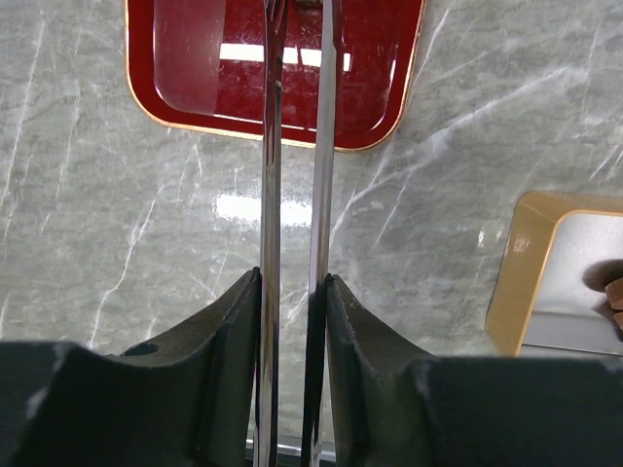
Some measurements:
sensor-to-spot at x=191, y=129 distance ... 23.8 centimeters
range offset the spot at x=41, y=153 behind the spot at x=566, y=126 ... 4.1 centimeters
the spot at x=402, y=313 to the spot at x=164, y=228 dist ... 18.8 centimeters
viewer distance to the spot at x=164, y=228 ... 28.2 centimeters
the spot at x=566, y=126–the spot at x=41, y=153 distance ... 35.4 centimeters
which nearer the spot at x=165, y=167 or the spot at x=396, y=77 ... The spot at x=396, y=77
viewer distance to the spot at x=402, y=313 ... 28.4 centimeters
